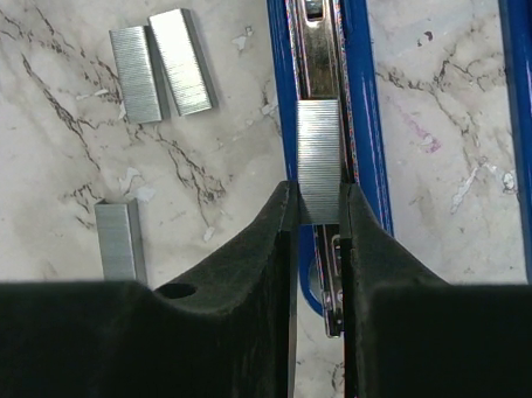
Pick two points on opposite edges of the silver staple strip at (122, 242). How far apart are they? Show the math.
Physical span ~ 1.4 cm
Edges: (100, 245), (140, 240)
Apparent span = sqrt((140 - 100)**2 + (245 - 240)**2) = 40 px
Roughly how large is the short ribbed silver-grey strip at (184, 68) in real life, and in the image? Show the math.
Physical span ~ 3.5 cm
Edges: (167, 11), (197, 111)
Apparent span = sqrt((197 - 167)**2 + (111 - 11)**2) = 104 px
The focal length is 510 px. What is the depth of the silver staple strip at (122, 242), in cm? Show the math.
Depth = focal length * physical span / apparent span = 510 * 1.4 / 40 = 17.9 cm
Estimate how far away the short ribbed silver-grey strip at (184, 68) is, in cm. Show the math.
Depth = focal length * physical span / apparent span = 510 * 3.5 / 104 = 17.2 cm
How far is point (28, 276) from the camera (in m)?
0.194
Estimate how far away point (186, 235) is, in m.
0.191
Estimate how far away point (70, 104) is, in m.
0.182
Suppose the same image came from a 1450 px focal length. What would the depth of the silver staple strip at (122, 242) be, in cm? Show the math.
Depth = focal length * physical span / apparent span = 1450 * 1.4 / 40 = 50.7 cm
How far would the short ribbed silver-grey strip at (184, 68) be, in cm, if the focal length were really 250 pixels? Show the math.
Depth = focal length * physical span / apparent span = 250 * 3.5 / 104 = 8.4 cm
